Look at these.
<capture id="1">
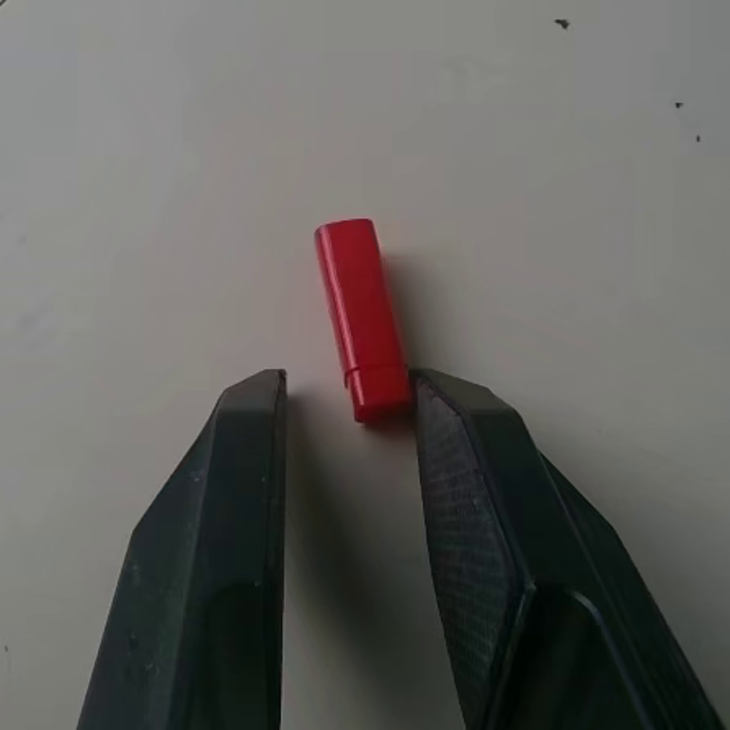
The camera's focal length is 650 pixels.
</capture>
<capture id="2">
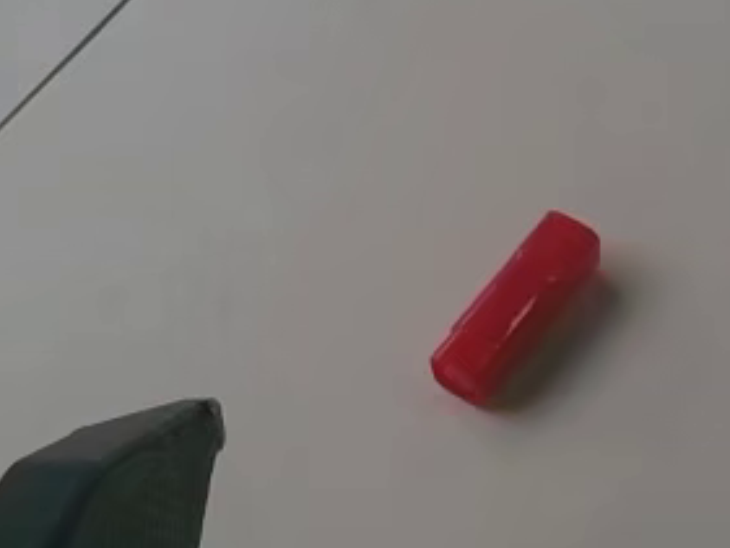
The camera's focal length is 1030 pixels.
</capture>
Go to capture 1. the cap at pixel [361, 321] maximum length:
3.2 cm
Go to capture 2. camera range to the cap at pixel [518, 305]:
15.3 cm
